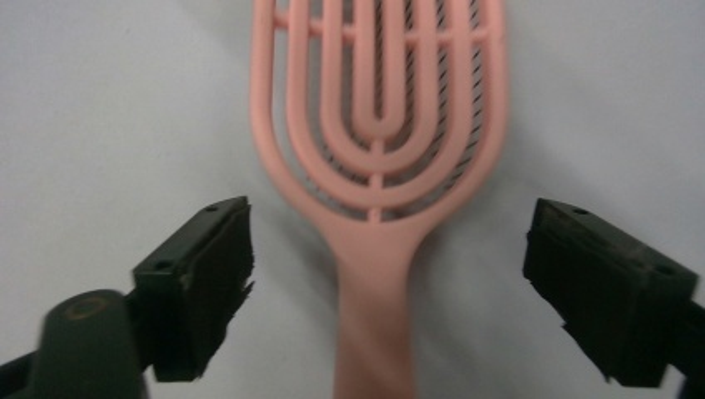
Prompt: depth from camera for the hairbrush at pixel (378, 167)
Response: Around 10.3 cm.

Prompt: How much extra depth does the spot at (70, 115) have over the spot at (501, 112)?
Response: Around 3.5 cm.

Prompt: I want to know how far the spot at (626, 65) is from the camera.
Response: Around 13.5 cm.

